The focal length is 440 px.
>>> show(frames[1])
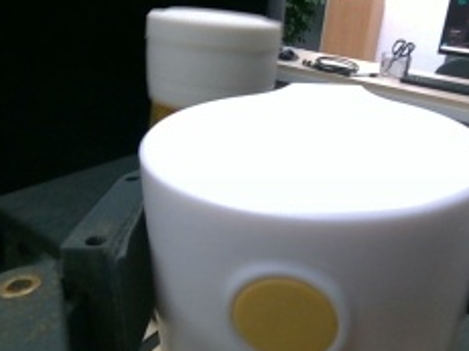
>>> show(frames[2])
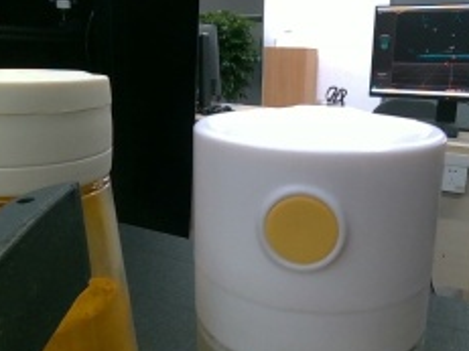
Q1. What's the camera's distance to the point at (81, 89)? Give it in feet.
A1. 0.5

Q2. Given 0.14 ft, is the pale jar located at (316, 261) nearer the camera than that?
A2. no

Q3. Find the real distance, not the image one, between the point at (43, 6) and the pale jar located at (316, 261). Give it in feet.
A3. 5.2

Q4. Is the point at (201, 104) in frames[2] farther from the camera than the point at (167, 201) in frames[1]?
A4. yes

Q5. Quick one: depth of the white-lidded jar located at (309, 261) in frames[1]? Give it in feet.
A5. 0.2

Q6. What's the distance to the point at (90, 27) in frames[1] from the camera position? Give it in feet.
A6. 4.7

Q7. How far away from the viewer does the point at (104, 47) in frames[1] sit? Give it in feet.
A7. 4.9

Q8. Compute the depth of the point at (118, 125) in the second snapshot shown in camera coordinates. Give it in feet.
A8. 5.1

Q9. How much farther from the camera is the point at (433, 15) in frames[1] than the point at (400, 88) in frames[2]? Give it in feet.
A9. 5.0

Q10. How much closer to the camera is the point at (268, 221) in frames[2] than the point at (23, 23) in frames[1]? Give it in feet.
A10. 3.8

